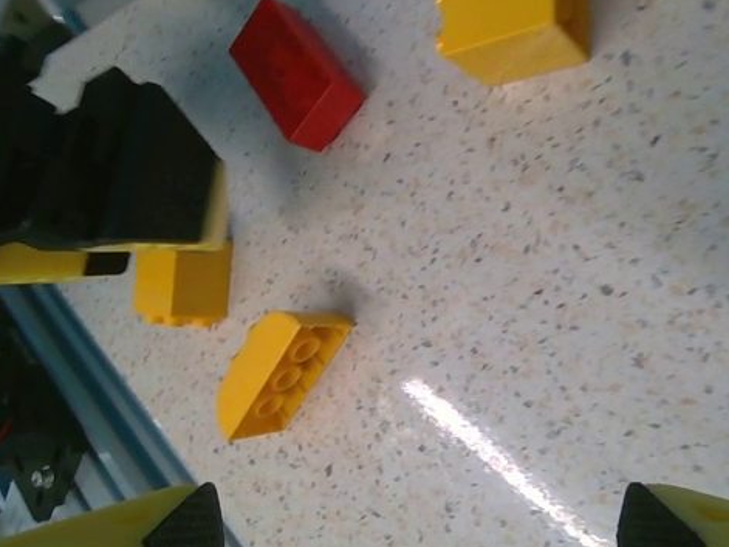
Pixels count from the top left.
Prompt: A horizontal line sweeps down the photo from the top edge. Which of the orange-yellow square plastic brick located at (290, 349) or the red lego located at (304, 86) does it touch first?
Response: The red lego.

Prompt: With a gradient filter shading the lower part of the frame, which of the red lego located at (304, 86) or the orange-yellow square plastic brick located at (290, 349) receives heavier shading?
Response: The orange-yellow square plastic brick.

